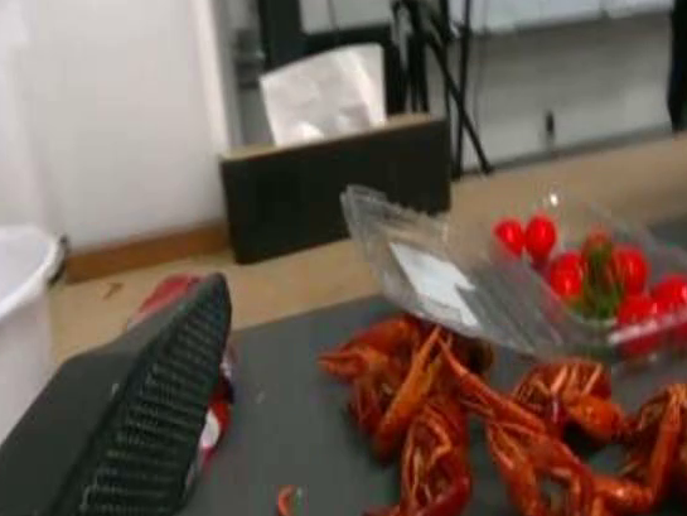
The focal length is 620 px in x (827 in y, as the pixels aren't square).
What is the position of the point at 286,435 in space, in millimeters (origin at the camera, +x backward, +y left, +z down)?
(-339, 29, 71)

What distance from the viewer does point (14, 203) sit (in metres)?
0.649

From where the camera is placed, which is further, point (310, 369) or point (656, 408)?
point (310, 369)

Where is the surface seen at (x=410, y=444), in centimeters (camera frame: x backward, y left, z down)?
(-27.1, -3.0, 6.1)

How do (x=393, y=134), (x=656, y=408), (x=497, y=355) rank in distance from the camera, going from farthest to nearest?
(x=393, y=134)
(x=497, y=355)
(x=656, y=408)

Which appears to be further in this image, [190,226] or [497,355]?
[190,226]

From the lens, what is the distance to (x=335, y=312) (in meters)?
0.461

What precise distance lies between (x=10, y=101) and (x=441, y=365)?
524 mm

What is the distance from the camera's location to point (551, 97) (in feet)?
8.760

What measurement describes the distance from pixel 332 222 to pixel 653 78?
2.681m

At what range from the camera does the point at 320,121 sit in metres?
0.618

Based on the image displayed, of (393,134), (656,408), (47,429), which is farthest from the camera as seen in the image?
(393,134)

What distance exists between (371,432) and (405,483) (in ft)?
0.187

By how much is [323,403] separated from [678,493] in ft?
0.638

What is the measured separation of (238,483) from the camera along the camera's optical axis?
0.314 metres

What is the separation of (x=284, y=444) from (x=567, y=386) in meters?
0.149

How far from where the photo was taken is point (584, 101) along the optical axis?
2.698m

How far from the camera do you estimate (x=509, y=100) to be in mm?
2637

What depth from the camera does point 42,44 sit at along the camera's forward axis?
58.0 centimetres

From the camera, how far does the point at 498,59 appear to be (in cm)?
258.5

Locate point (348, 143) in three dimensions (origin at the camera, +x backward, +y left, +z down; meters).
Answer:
(-0.579, -0.006, -0.081)

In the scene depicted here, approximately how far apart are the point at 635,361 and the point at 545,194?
1.054 feet
